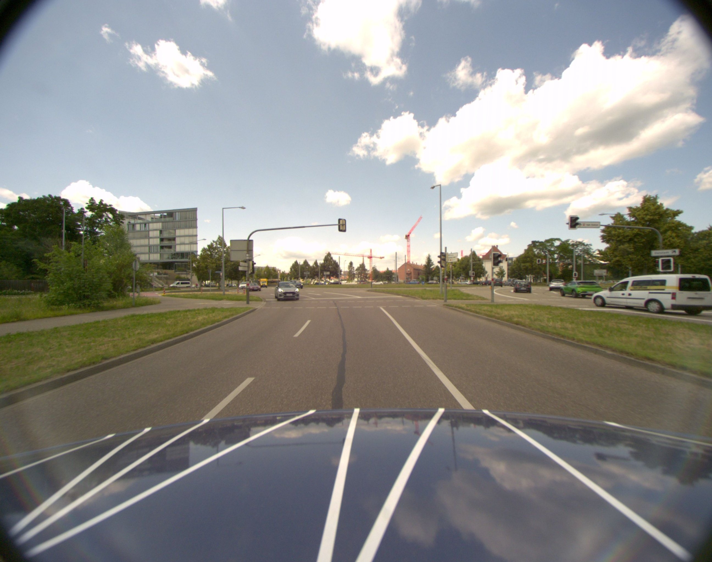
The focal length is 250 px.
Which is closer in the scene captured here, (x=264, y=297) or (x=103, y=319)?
(x=103, y=319)

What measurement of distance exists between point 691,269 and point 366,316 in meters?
54.9

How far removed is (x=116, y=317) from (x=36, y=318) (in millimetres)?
2316

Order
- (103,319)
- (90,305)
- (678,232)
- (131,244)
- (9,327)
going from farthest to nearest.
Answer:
(678,232) > (131,244) > (90,305) > (103,319) > (9,327)

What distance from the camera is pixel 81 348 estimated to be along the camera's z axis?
20.4 ft

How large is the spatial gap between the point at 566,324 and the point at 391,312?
678cm

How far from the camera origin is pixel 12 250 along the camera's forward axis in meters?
34.8

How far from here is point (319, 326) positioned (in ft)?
30.5

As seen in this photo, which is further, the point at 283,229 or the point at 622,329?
the point at 283,229

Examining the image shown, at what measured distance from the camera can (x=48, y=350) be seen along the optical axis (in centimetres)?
622

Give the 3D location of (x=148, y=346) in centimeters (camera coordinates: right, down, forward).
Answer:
(-519, 157, 622)

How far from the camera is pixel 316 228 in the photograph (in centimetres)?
1818

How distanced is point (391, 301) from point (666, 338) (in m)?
13.2

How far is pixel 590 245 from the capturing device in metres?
73.8

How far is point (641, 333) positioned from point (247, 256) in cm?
1915

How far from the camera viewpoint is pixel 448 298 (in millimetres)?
18708

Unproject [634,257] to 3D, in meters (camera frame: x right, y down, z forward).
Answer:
(28.33, -2.66, 25.52)

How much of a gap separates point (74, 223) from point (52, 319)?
4441 cm

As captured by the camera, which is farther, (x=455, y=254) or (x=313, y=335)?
(x=455, y=254)

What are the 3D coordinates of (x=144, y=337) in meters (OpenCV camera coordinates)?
(-6.25, 1.59, 7.33)

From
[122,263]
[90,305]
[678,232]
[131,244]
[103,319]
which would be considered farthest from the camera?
[678,232]

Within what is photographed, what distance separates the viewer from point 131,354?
561cm

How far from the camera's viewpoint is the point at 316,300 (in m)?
20.9
